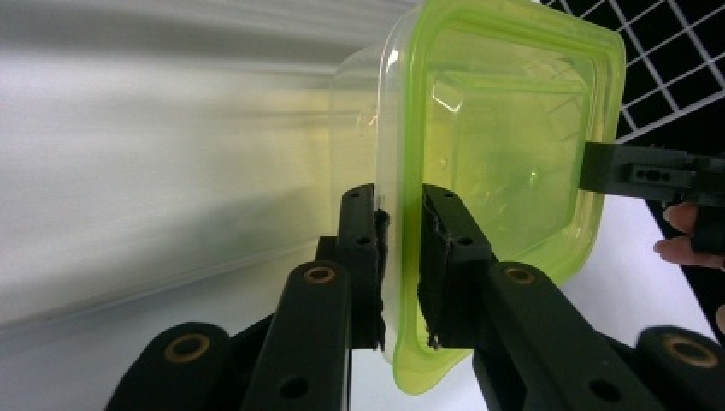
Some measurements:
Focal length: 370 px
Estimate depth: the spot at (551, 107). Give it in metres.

That's 0.179 m.

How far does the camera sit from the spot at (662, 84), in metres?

Depth: 0.251 m.

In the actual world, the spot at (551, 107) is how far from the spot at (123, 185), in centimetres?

About 18.2 cm.

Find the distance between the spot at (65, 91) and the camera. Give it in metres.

The spot at (65, 91) sits about 0.111 m away.

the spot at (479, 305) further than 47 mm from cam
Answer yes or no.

Yes.

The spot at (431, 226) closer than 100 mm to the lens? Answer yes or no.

Yes.

